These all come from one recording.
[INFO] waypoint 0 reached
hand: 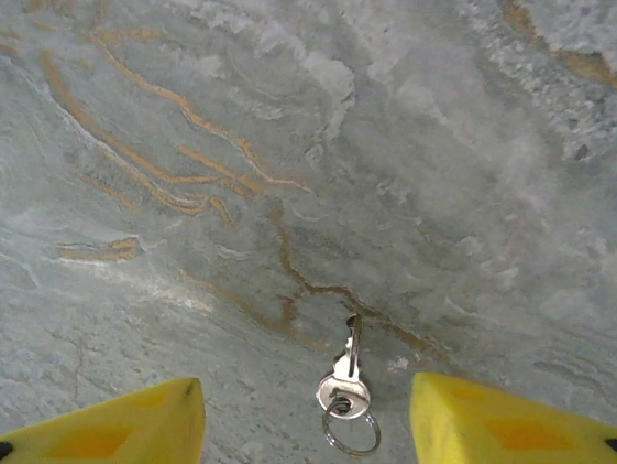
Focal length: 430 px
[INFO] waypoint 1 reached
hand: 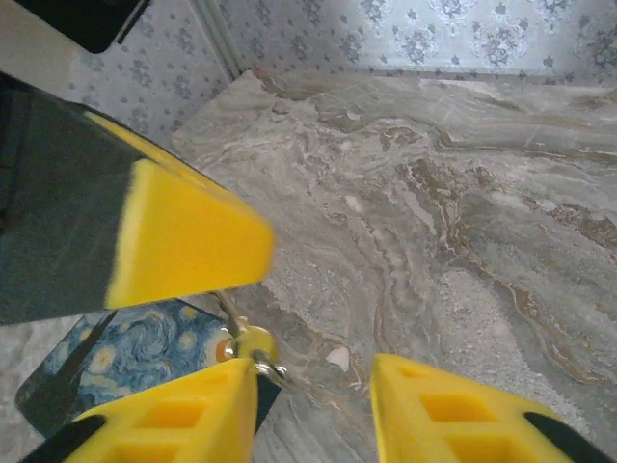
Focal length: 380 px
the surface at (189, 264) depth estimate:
4 inches
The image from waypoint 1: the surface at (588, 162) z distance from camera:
14 inches
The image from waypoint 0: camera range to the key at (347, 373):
4 inches
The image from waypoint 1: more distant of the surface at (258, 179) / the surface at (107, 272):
the surface at (258, 179)
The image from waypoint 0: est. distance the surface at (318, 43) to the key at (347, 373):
3 inches
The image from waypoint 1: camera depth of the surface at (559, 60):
18 inches
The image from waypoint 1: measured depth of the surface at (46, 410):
11 inches
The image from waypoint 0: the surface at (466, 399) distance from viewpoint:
3 inches
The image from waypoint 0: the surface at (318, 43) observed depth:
4 inches
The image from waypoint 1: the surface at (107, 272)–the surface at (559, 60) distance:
21 inches
